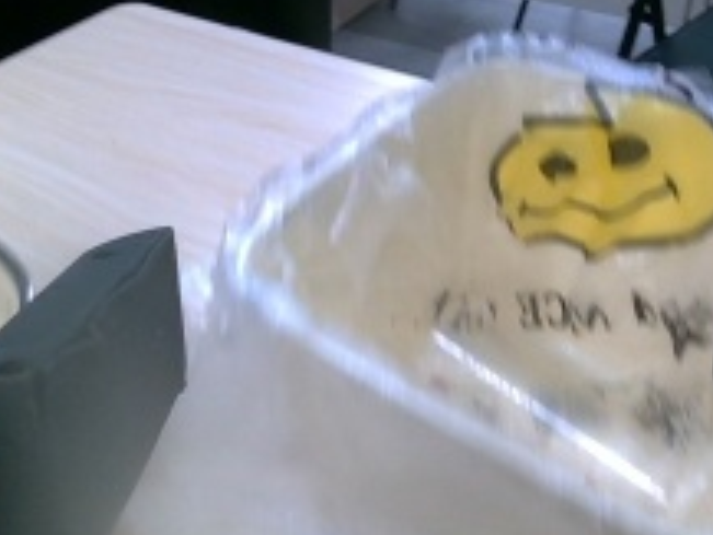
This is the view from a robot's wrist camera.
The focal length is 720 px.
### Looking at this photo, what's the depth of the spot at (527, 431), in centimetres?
31.0 centimetres

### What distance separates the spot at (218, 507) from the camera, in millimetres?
306 millimetres

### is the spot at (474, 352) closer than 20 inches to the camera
yes

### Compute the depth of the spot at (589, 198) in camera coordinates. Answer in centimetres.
28.1 centimetres

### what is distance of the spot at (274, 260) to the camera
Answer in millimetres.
215 millimetres

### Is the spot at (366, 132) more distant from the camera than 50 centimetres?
no

